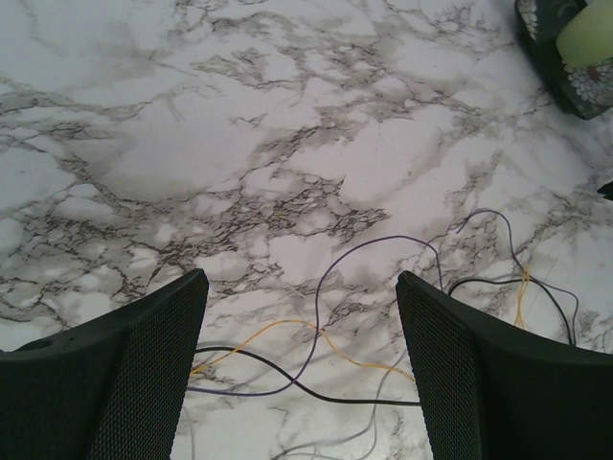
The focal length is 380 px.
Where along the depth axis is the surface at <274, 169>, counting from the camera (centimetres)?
32.0cm or so.

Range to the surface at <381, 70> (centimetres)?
Somewhere near 40.1cm.

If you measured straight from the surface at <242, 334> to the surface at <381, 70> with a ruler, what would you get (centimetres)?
Best guess: 30.6cm.

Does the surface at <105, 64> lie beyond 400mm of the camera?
no

